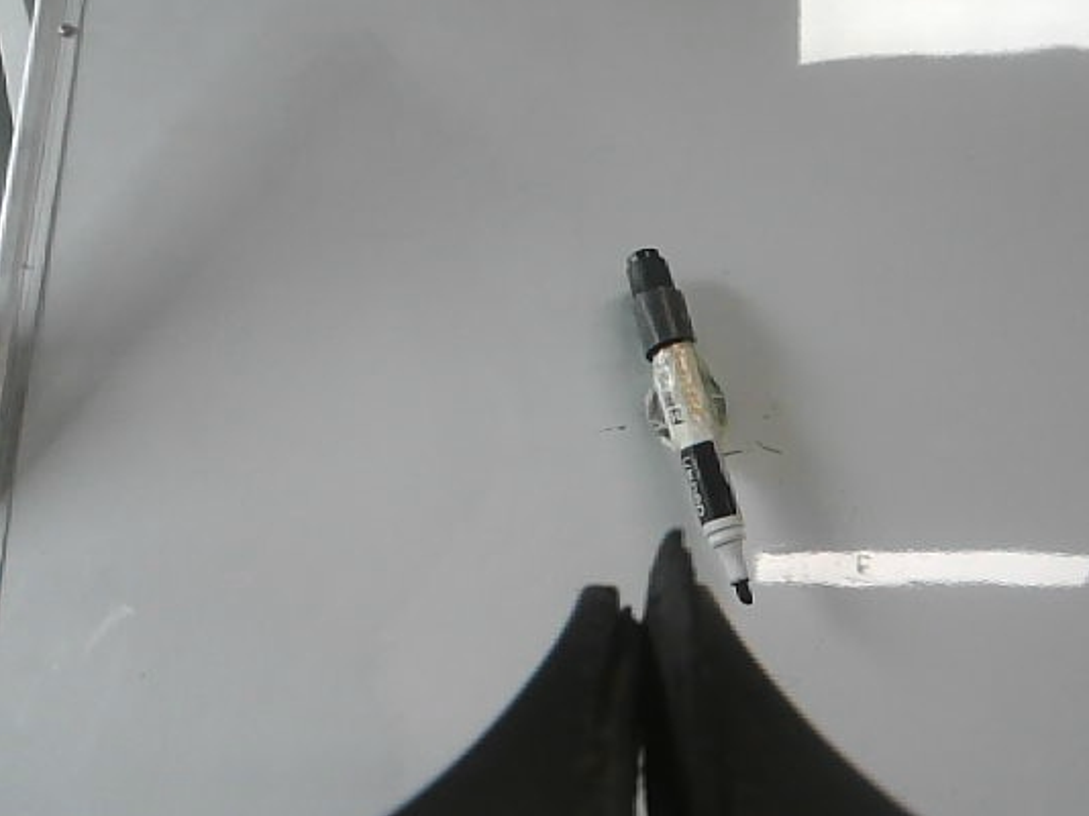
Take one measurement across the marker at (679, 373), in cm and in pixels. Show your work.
Physical size ≈ 13.6 cm
Endpoints: (642, 249), (748, 603)
Apparent size = √((748 − 642)² + (603 − 249)²) = 370 px
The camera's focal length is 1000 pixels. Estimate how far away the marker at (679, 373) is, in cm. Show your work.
Depth = focal length × physical size ÷ apparent size = 1000 × 13.6 ÷ 370 = 36.8 cm
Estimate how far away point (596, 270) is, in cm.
39.9
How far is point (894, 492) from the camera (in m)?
0.38
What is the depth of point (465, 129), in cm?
41.2
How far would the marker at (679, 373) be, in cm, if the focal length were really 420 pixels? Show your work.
Depth = focal length × physical size ÷ apparent size = 420 × 13.6 ÷ 370 = 15.4 cm
